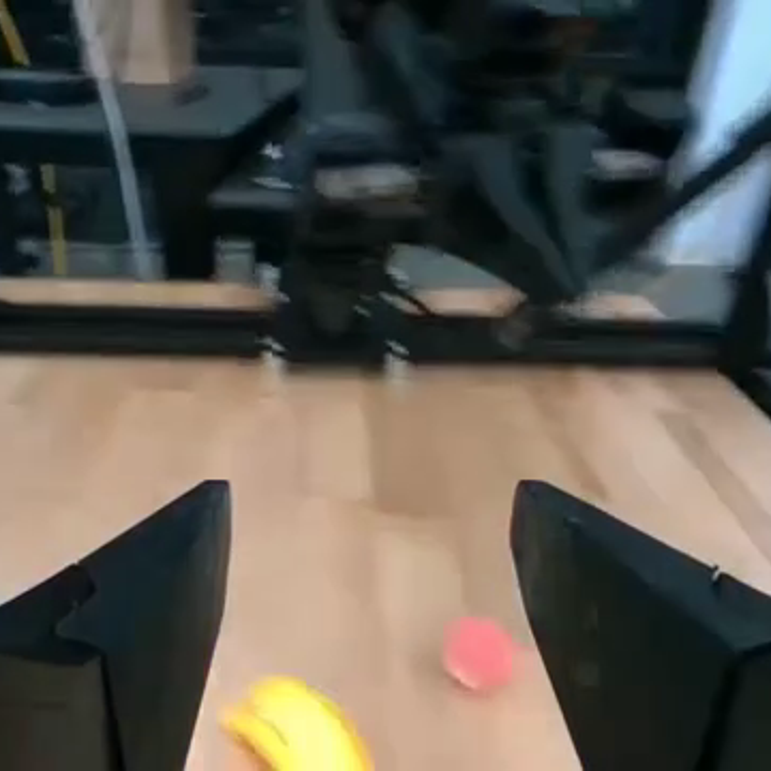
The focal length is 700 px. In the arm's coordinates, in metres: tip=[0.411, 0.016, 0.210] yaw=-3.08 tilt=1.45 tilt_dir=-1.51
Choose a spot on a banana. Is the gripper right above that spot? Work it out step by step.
Banana: at (296, 724)
Spot straight below the gripper: below the picture
Offset right in the picture ≈ -0.013 m
Offset up in the picture ≈ 0.101 m
Picture right, in the arm's axes = (cos(yaw), sin(yaw)) = (cos(-3.08), sin(-3.08)) = (-0.998, -0.062)
Picture up, in the arm's axes = (-sin(yaw), cos(yaw)) = (0.062, -0.998)
Move = offset right × picture right + offset up × picture up = -0.013 × (-0.998, -0.062) + 0.101 × (0.062, -0.998) = (0.019, -0.100) m
New position = tip + move = (0.411, 0.016) + (0.019, -0.100) = (0.430, -0.084) m
Length of the move = √(0.019² + (-0.100)²) = 0.102 m
Lined up (within 0.02 m)? 0.102 ≥ 0.02, so no
